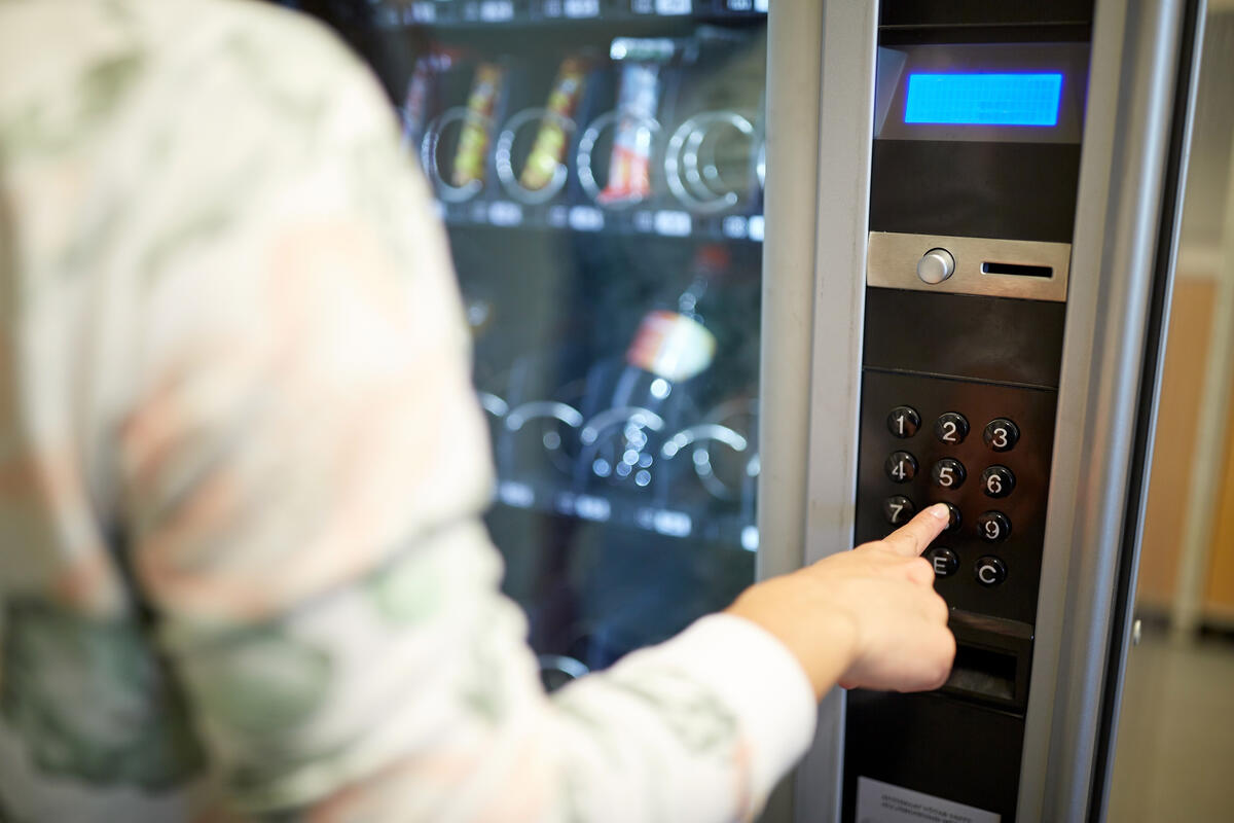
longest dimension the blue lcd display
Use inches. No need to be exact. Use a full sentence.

A ruler laid along the blue lcd display would read about 4 inches.

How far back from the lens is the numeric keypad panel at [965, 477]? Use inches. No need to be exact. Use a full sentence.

Looking through the camera, the numeric keypad panel at [965, 477] is about 42 inches away.

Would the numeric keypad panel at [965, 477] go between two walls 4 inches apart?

no

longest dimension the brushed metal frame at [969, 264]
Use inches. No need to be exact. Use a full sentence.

The longest side of the brushed metal frame at [969, 264] is approximately 5 inches.

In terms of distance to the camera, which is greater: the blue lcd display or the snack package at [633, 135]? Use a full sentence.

Between the blue lcd display and the snack package at [633, 135], the one lying at greater depth is the snack package.

